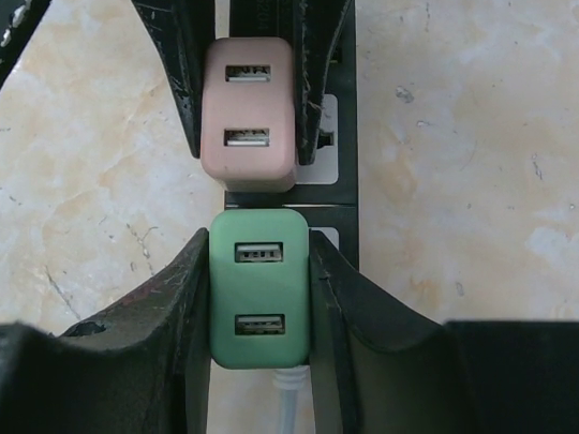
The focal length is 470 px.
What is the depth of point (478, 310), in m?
0.19
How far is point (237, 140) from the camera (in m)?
0.12
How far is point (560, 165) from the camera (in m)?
0.20
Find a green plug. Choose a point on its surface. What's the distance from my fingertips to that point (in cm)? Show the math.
Where the fingertips would meet: at (265, 244), depth ≈ 14.9 cm
Green plug: at (256, 236), depth ≈ 11.7 cm
Ahead = object depth - fingertip depth = 11.7 - 14.9 = -3.2 cm
Right of the fingertips ≈ -0.1 cm
Down from the fingertips ≈ -0.6 cm
Straight-line distance = √(ahead² + right² + down²) = √((-3.2)² + (-0.1)² + (-0.6)²) = 3.3 cm
